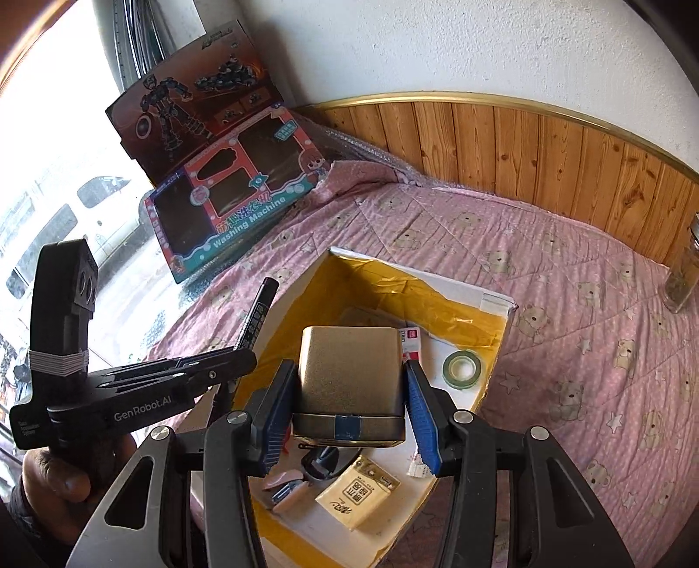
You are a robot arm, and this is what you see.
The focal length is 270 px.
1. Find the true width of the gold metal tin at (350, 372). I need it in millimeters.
roughly 45 millimeters
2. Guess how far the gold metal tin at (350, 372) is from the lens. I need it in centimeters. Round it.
roughly 11 centimeters
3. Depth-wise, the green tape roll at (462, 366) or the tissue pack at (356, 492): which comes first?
the tissue pack
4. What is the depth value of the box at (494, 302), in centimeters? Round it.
roughly 22 centimeters
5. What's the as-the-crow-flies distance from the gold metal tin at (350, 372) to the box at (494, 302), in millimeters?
roughly 178 millimeters
